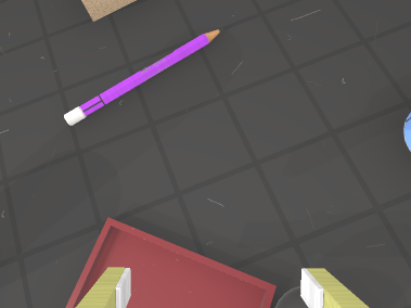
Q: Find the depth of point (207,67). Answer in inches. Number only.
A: 10
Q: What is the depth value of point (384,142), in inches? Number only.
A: 9
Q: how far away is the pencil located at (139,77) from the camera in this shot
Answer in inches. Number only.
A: 10
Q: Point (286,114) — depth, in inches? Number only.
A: 9
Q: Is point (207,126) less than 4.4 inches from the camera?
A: Nope
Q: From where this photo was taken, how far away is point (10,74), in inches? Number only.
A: 10
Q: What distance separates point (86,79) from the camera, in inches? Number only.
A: 10
